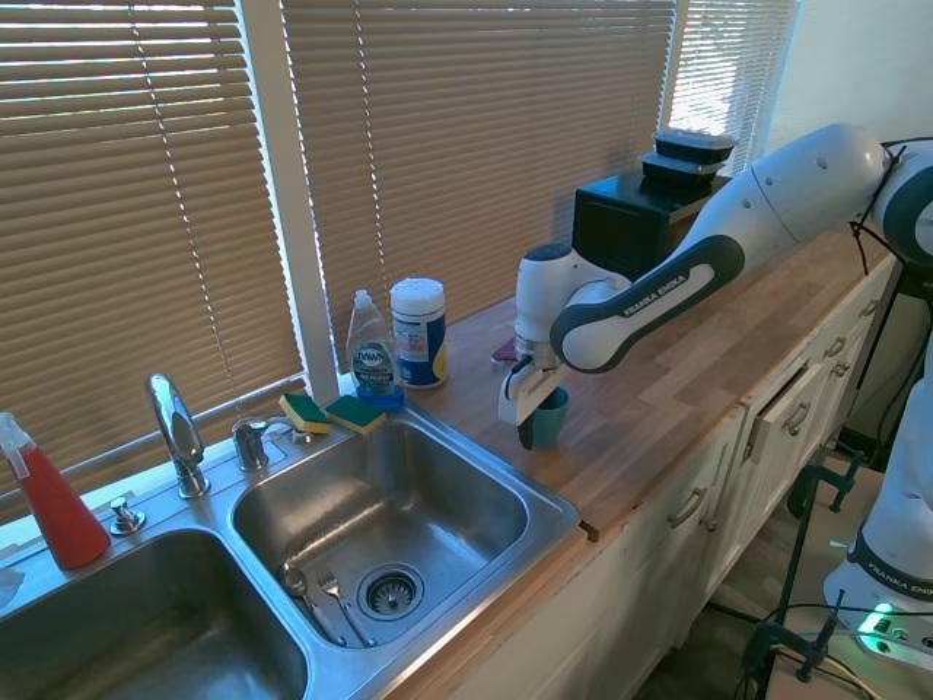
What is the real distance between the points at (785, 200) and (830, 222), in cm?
6.0
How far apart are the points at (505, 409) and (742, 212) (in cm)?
42.2
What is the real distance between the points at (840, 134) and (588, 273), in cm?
32.7
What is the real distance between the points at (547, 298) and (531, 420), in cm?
22.7
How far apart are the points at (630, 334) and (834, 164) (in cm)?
28.0
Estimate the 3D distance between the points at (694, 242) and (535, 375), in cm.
31.3
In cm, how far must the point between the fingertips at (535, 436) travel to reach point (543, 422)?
3.1
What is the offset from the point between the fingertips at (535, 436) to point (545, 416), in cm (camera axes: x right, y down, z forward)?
1.8, -3.5, 0.4
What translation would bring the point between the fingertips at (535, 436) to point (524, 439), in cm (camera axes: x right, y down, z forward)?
-2.4, -0.1, -3.8
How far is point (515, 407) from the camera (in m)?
0.88
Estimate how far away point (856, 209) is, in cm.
65.3
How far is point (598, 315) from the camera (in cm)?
73.8
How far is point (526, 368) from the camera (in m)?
0.90
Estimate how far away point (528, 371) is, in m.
0.90
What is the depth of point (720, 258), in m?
0.67
